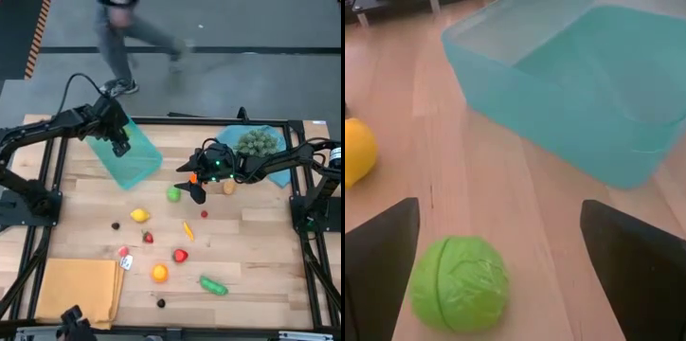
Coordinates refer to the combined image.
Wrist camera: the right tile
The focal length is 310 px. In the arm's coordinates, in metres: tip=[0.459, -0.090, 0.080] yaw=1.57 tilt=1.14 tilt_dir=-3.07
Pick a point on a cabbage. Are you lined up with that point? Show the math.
Cabbage: at (458, 282)
Spot straight below the gripper: (515, 310)
Gap right in the picture ~ -0.025 m
Gap up in the picture ~ 0.000 m
Picture right, in the arm's axes = (cos(yaw), sin(yaw)) = (cos(1.57), sin(1.57)) = (0.001, 1.000)
Picture up, in the arm's axes = (-sin(yaw), cos(yaw)) = (-1.000, 0.001)
Move = gap right * picture right + gap up * picture up = -0.025 * (0.001, 1.000) + 0.000 * (-1.000, 0.001) = (0.000, -0.025) m
New position = tip + move = (0.459, -0.090) + (0.000, -0.025) = (0.459, -0.115) m
Distance to move = sqrt(0.000**2 + (-0.025)**2) = 0.025 m
Lined up (within 0.02 m)? 0.025 >= 0.02, so no
